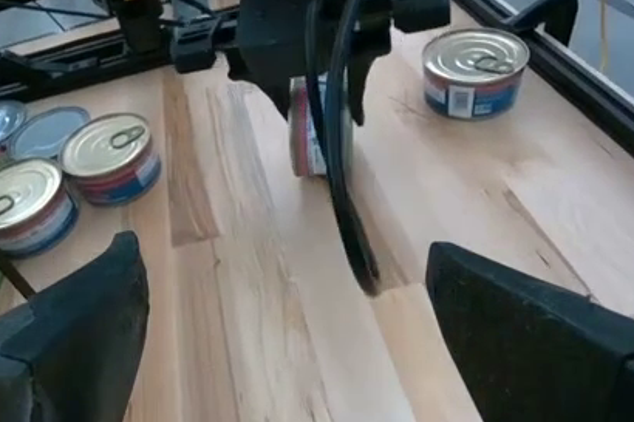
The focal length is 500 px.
<question>If this photo were mirrored left to right, would the part of the round metal tin at (51, 125) end up on the right half?</question>
<answer>Yes.</answer>
<question>If the wrist turned the camera toward the round metal tin at (51, 125), would it be turning left or right?</question>
<answer>Left.</answer>
